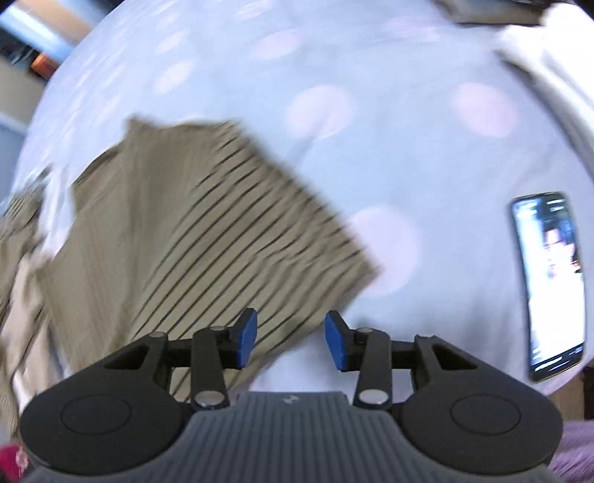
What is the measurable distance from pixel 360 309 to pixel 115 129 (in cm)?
44.8

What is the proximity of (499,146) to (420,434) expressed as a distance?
24.7 cm

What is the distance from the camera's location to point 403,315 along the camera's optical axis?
7.64 inches

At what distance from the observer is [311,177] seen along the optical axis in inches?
9.39

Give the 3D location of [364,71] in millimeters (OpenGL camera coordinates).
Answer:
(70, 175, -246)

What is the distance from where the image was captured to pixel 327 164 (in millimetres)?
237

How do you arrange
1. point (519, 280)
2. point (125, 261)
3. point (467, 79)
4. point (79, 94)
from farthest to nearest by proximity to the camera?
point (79, 94) → point (125, 261) → point (467, 79) → point (519, 280)

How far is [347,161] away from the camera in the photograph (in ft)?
0.76

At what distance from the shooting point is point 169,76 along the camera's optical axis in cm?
34.8

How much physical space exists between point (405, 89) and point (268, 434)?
11.14 inches

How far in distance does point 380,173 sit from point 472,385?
0.630 feet

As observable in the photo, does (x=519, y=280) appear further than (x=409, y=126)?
No

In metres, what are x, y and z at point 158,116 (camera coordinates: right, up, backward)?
(-0.191, 0.175, -0.329)

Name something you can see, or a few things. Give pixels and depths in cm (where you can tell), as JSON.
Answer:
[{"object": "sheet", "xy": [371, 148], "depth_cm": 22.8}, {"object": "lit screen", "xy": [550, 283]}]

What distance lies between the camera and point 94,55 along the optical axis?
564 millimetres

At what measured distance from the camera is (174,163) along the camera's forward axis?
26.8cm

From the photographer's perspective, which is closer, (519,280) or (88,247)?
(519,280)

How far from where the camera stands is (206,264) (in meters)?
0.23
